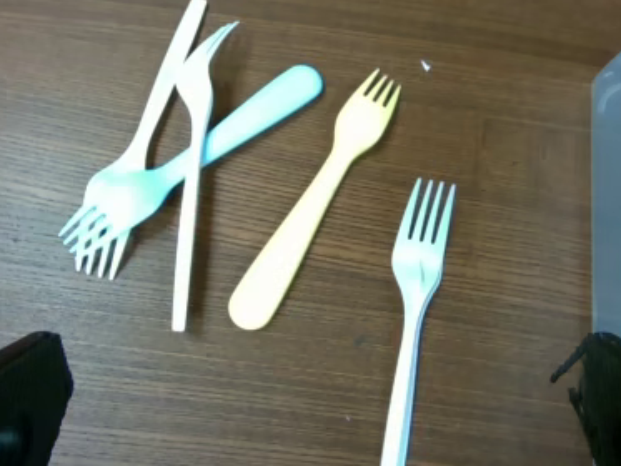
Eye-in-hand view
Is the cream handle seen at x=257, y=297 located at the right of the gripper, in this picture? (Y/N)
N
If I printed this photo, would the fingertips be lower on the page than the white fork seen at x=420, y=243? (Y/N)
Y
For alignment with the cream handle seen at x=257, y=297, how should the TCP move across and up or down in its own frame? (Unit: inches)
1.3 inches left; 4.0 inches down
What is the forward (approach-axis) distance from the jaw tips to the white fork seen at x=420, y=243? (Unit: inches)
roughly 6.5 inches
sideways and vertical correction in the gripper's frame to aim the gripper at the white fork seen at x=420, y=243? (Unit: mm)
49 millimeters right; 87 millimeters down
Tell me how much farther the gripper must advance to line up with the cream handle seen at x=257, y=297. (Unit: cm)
roughly 14.0 centimeters
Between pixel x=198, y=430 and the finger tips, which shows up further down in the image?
pixel x=198, y=430
